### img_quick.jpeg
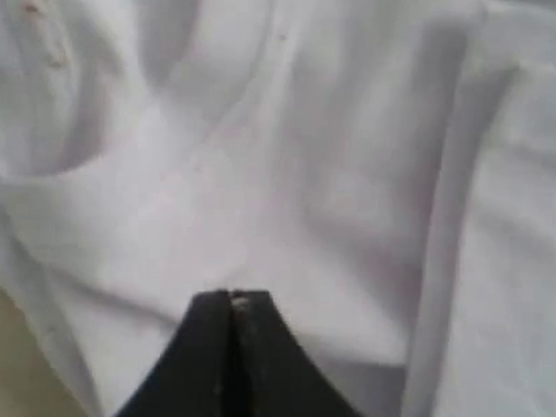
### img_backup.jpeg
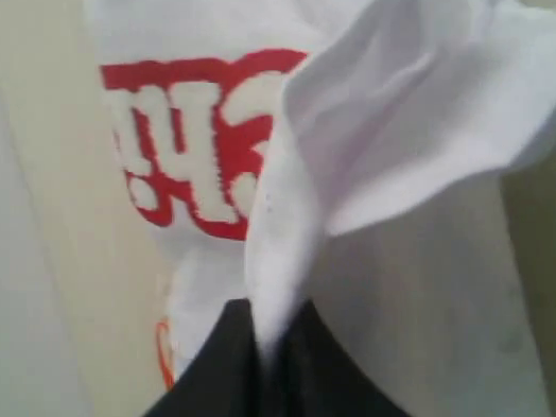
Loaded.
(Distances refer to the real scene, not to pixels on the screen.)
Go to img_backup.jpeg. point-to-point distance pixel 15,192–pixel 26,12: 168 mm.
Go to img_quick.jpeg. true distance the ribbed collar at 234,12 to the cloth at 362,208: 63 mm.
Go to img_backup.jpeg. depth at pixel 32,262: 481 mm.
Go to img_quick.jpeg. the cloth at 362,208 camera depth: 187 mm.
